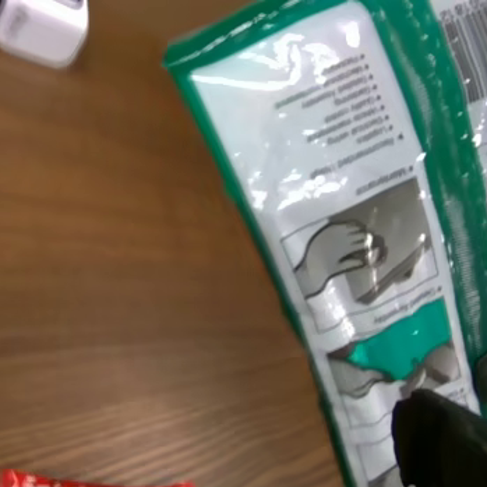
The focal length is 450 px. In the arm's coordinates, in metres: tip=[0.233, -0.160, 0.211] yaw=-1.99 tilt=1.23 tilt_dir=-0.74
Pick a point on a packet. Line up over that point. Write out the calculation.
Packet: pixel (14, 482)
Spot straight below the gripper: left of the image
Error right in the image ~ 0.056 m
Error up in the image ~ 0.023 m
Image right, in the arm's axes = (cos(yaw), sin(yaw)) = (cos(-1.99), sin(-1.99)) = (-0.407, -0.913)
Image up, in the arm's axes = (-sin(yaw), cos(yaw)) = (0.913, -0.407)
Move = error right * image right + error up * image up = 0.056 * (-0.407, -0.913) + 0.023 * (0.913, -0.407) = (-0.002, -0.060) m
New position = tip + move = (0.233, -0.160) + (-0.002, -0.060) = (0.231, -0.220) m
Length of the move = sqrt((-0.002)**2 + (-0.060)**2) = 0.060 m
Lined up already (within 0.02 m)? 0.060 >= 0.02, so no
